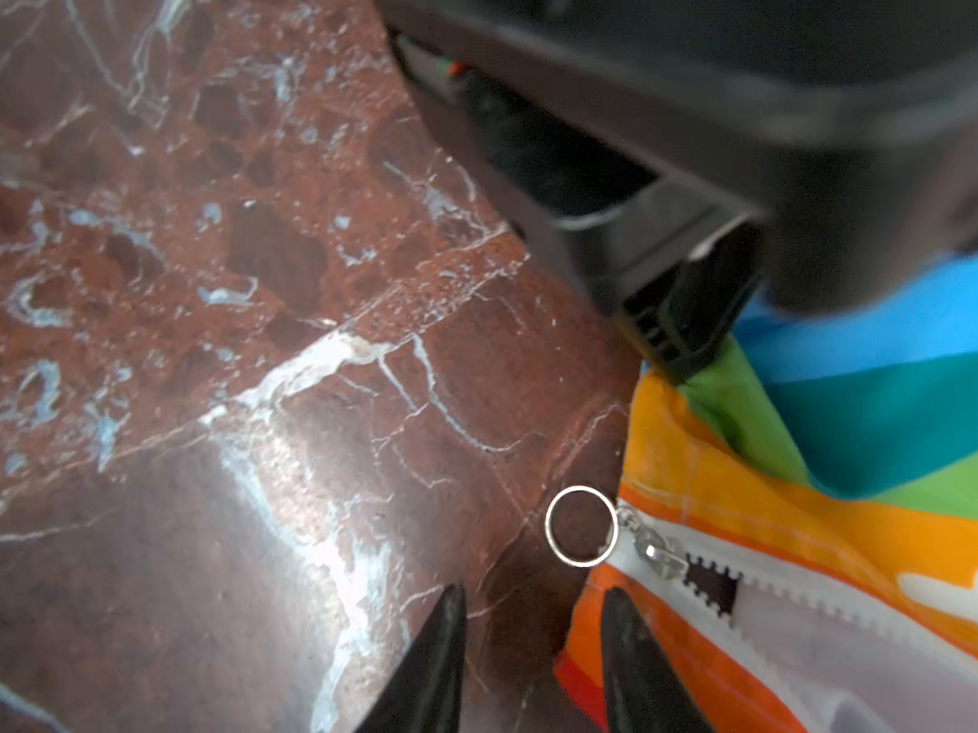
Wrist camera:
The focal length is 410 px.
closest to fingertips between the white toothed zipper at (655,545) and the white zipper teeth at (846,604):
white toothed zipper
